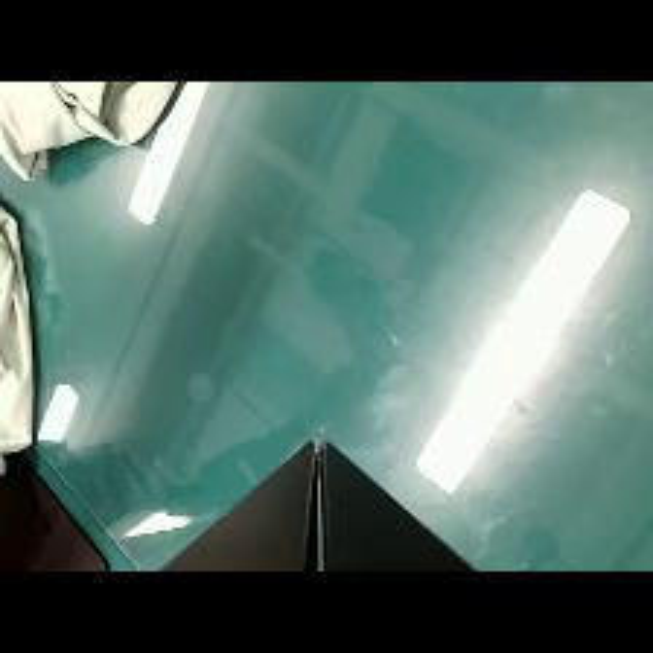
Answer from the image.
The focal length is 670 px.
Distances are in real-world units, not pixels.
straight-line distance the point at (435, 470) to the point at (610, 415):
0.103 m.
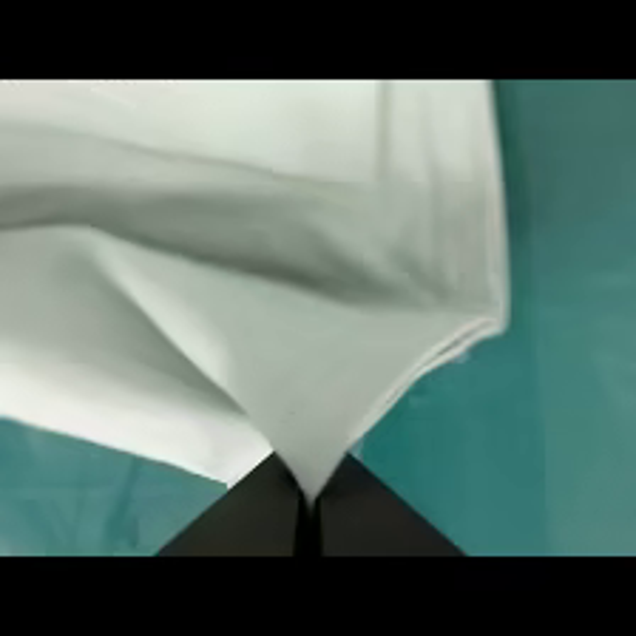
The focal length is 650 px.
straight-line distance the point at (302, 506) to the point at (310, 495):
0.006 m.
